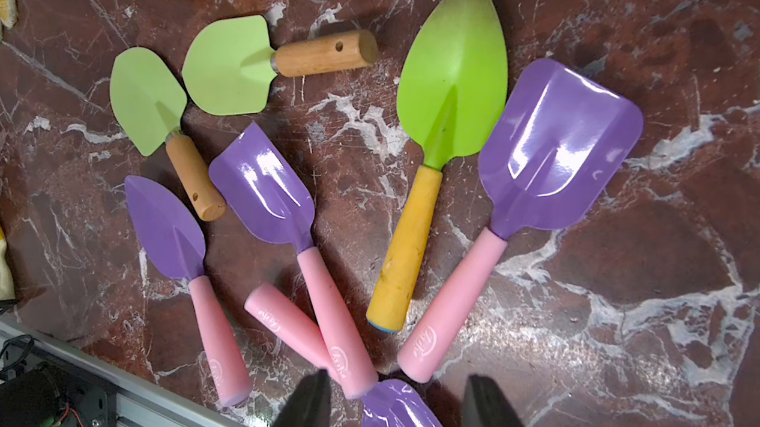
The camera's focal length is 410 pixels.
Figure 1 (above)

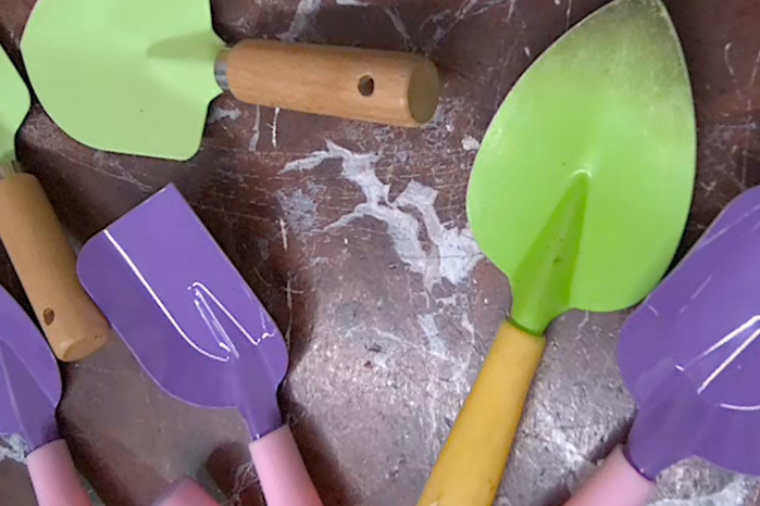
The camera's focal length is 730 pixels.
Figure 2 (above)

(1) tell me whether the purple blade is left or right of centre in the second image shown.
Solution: Left
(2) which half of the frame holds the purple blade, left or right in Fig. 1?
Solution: Right
